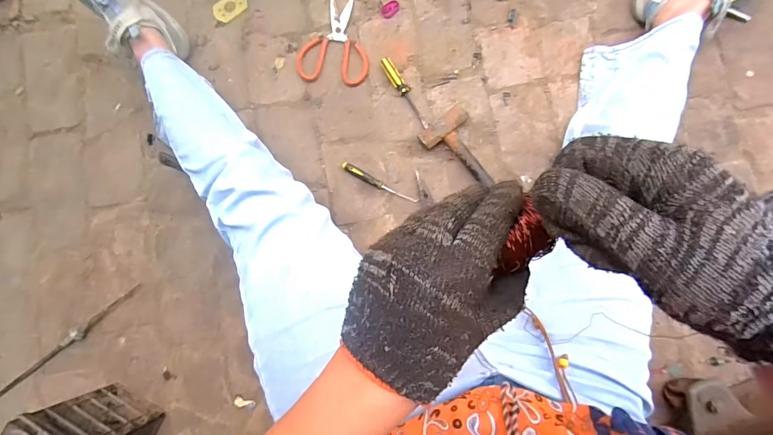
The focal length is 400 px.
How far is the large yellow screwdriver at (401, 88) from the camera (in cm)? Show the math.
Edges: (381, 58), (428, 125)
Actual span parallel to the image plane ≈ 16.3 cm
Span in pixels = √((428 − 381)² + (125 − 58)²) = 82 px
Distance = focal length × actual span ÷ span in pixels = 400 × 16.3 ÷ 82 = 79.5 cm
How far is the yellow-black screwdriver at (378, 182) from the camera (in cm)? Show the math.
Edges: (342, 163), (416, 202)
Actual span parallel to the image plane ≈ 16.2 cm
Span in pixels = √((416 − 342)² + (202 − 163)²) = 84 px
Distance = focal length × actual span ÷ span in pixels = 400 × 16.2 ÷ 84 = 77.1 cm
